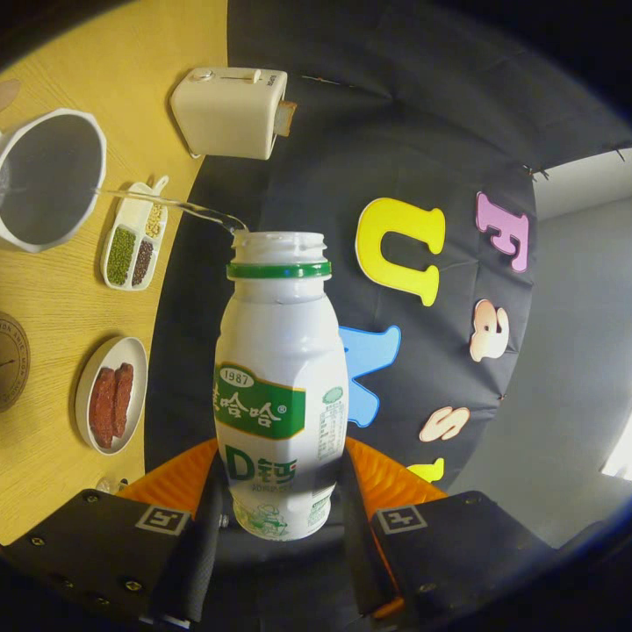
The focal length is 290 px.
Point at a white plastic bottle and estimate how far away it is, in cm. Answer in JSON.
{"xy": [281, 383], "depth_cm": 9.2}
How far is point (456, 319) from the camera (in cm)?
91.2
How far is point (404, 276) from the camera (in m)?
0.858
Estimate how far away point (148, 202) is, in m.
0.449
